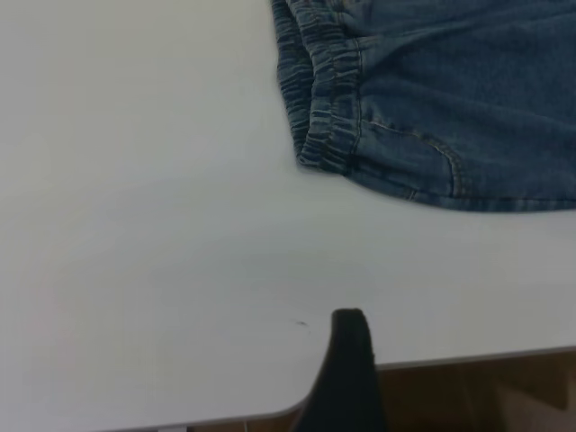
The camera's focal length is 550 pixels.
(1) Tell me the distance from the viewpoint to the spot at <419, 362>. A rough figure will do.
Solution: 38 cm
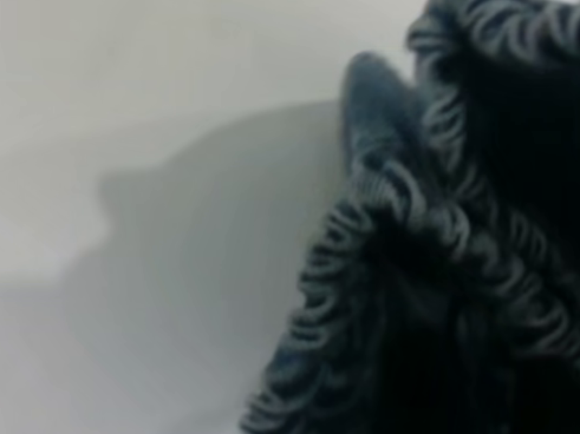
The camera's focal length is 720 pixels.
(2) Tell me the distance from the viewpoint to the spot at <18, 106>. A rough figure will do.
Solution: 27 cm
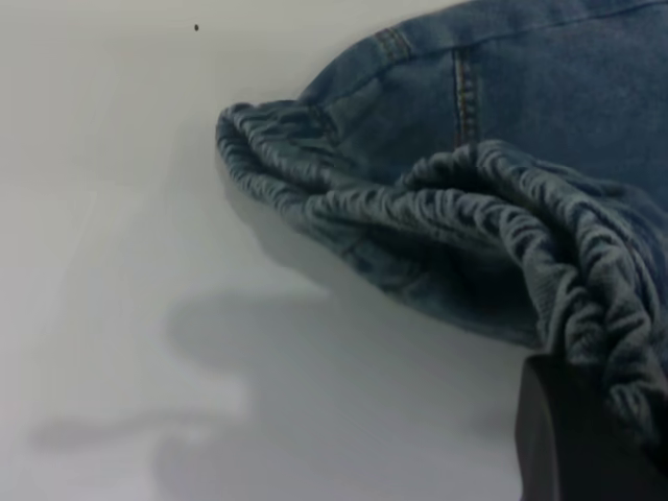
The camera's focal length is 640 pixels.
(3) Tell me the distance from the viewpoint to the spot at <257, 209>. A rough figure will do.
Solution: 27 cm
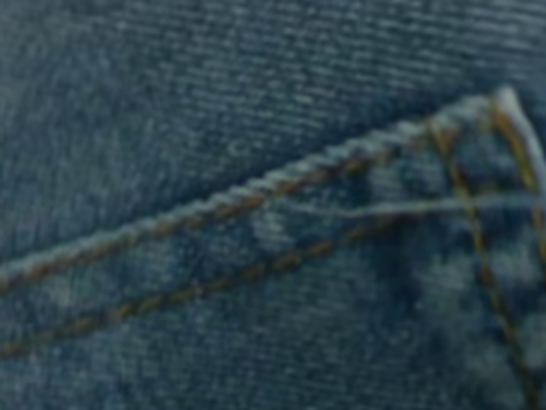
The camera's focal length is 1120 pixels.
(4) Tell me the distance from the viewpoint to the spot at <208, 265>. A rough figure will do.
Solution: 12 cm
